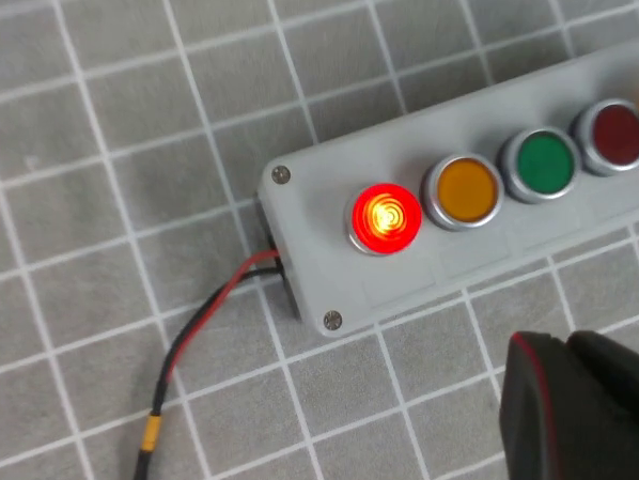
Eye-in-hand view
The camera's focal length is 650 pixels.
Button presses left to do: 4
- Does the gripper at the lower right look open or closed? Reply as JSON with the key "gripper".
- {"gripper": "closed"}
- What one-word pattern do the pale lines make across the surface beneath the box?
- Grid
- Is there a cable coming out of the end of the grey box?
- Yes, there is.
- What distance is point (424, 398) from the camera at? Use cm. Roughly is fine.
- Point (424, 398) sits about 31 cm away.
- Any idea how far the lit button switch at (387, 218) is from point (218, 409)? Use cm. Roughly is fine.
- The distance is about 13 cm.
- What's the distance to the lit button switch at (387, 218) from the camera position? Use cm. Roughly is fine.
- About 23 cm.
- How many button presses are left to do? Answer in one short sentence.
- There are 4 button presses left to do.
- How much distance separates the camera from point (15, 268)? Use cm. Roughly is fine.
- 28 cm, roughly.
